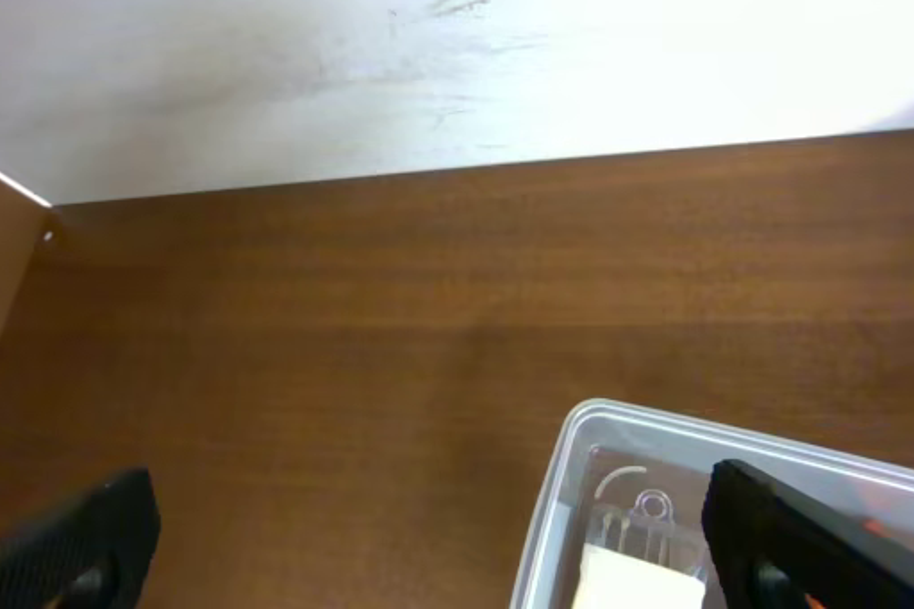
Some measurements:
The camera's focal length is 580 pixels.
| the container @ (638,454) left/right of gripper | Right. |
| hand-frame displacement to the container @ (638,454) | Right 137 mm, then down 201 mm, then forward 232 mm. |
